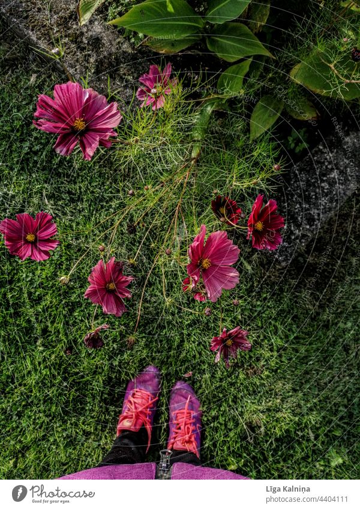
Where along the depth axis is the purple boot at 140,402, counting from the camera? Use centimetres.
150.7 cm
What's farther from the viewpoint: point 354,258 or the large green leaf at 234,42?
point 354,258
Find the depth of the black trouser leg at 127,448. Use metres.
1.464 m
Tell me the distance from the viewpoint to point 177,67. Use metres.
1.425 m
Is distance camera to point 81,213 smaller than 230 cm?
yes
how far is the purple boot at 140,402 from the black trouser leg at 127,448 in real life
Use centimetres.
12.7 cm
